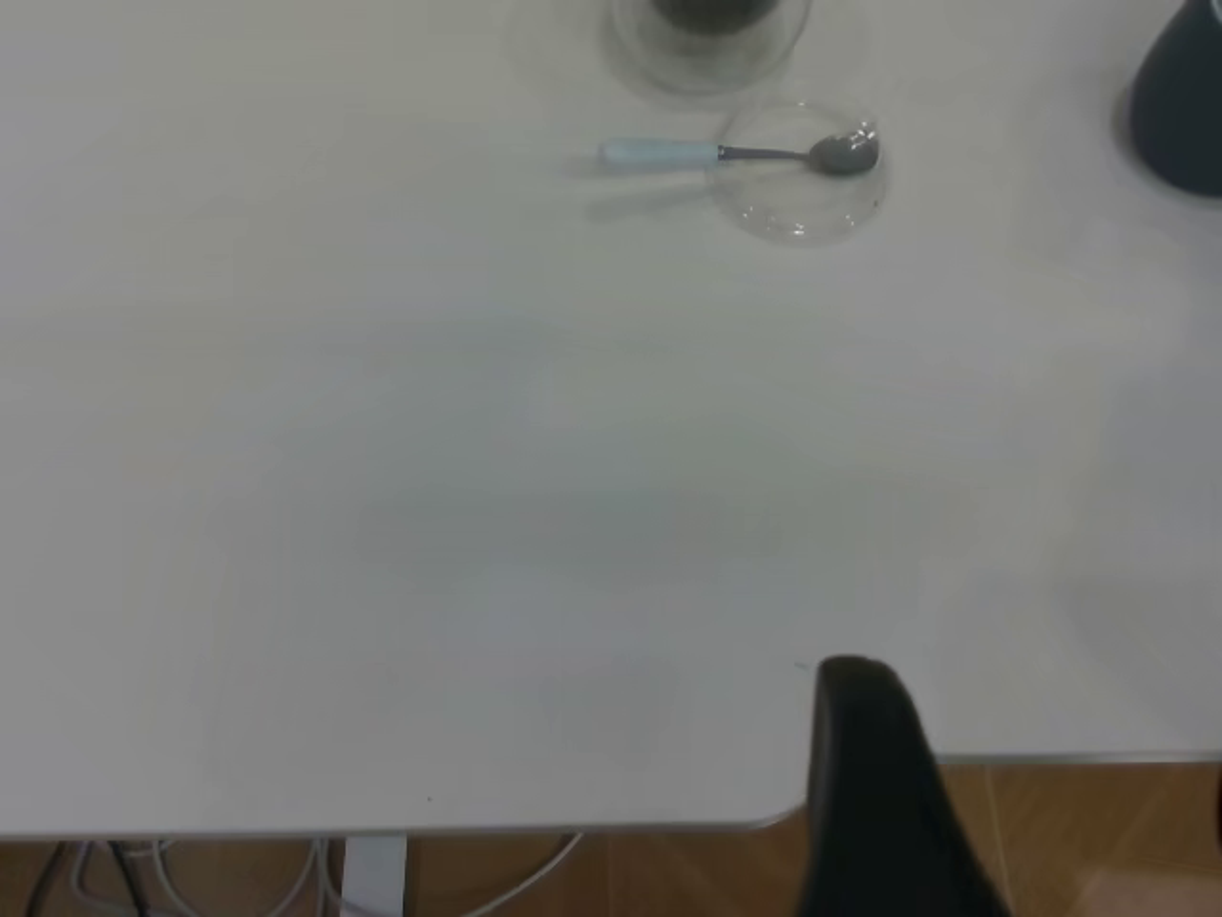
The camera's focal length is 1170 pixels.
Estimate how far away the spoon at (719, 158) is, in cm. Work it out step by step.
True span: about 13.4 cm
Endpoints: (608, 165), (879, 149)
Span in the image = sqrt((879 - 608)^2 + (165 - 149)^2) = 271 px
Distance from the camera = focal length * true span / span in the image = 1170 * 13.4 / 271 = 57.9 cm
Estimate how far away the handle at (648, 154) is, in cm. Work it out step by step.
True span: about 5.9 cm
Endpoints: (600, 154), (718, 154)
Span in the image = 718 - 600 = 118 px
Distance from the camera = focal length * true span / span in the image = 1170 * 5.9 / 118 = 58.5 cm
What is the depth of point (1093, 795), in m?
1.372
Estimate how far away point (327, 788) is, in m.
0.443
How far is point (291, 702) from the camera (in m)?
0.457
